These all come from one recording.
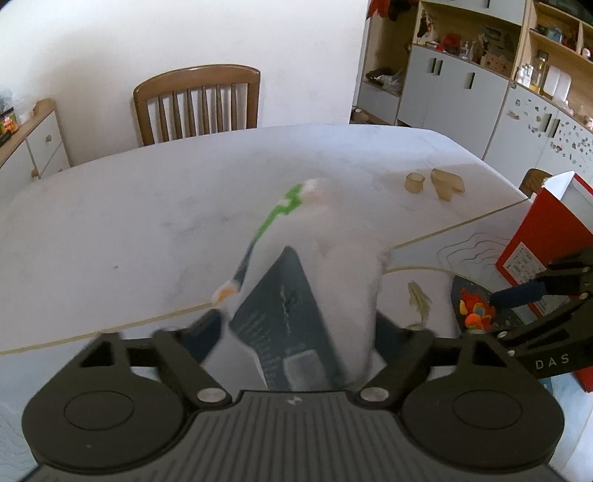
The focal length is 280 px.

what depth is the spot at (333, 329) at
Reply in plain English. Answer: Depth: 9.3 centimetres.
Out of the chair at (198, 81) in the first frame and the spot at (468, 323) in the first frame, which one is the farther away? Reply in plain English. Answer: Looks like the chair at (198, 81) in the first frame.
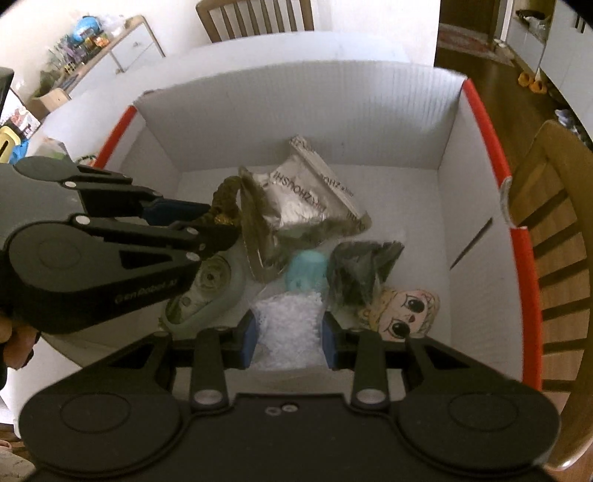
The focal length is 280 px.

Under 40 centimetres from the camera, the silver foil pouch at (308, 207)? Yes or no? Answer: yes
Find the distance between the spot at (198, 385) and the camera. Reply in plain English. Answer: About 6.0 centimetres from the camera.
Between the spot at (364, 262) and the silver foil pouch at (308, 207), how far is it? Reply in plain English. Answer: About 5.9 centimetres apart.
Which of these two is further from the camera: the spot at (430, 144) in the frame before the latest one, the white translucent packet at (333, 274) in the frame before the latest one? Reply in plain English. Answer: Looks like the spot at (430, 144) in the frame before the latest one.
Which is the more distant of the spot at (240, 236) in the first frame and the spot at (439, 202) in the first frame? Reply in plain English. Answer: The spot at (439, 202) in the first frame lies farther out.
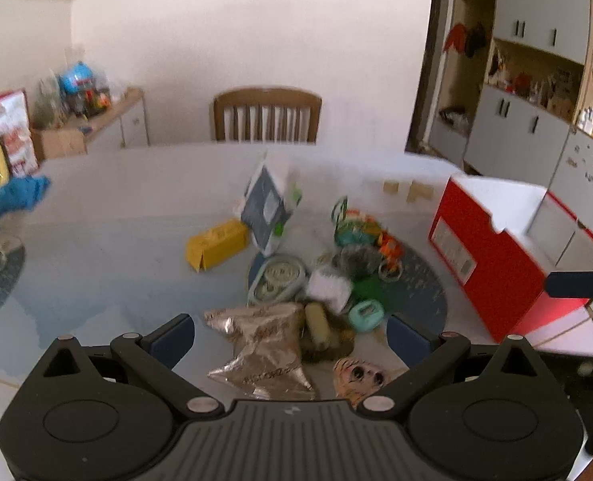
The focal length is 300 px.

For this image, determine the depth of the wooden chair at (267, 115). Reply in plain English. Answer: 126.4 centimetres.
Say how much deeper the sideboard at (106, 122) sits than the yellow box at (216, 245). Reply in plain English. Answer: Roughly 30.6 centimetres farther from the camera.
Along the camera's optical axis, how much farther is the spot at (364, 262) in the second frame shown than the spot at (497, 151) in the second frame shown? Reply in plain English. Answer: The gap is 6.9 centimetres.
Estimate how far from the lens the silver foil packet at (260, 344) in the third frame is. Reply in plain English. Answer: I'd say 25.5 centimetres.
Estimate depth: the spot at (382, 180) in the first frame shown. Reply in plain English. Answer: Estimated at 35.3 centimetres.
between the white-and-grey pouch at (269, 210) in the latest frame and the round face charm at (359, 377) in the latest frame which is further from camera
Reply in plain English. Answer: The more distant is the white-and-grey pouch.
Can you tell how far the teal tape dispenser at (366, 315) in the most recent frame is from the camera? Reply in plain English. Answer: Depth: 30.9 centimetres.
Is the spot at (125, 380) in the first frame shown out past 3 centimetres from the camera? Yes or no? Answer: yes
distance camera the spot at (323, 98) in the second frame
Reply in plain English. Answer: The depth is 19.1 centimetres.
